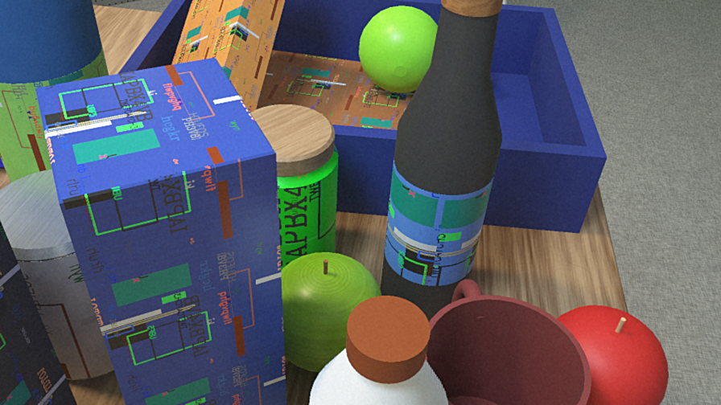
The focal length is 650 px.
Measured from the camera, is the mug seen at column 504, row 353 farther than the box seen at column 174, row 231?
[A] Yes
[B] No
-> A
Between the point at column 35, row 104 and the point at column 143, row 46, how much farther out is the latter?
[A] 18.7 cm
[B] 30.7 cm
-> A
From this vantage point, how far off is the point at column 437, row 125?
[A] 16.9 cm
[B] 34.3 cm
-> B
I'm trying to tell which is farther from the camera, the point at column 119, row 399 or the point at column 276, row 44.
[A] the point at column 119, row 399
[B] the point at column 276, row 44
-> B
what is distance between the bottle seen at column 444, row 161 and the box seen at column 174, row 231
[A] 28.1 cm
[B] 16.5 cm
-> B
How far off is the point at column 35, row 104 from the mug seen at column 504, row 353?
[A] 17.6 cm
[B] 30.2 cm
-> B
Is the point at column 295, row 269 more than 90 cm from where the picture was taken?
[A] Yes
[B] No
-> B
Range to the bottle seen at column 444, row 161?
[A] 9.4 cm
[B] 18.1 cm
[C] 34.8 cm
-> C
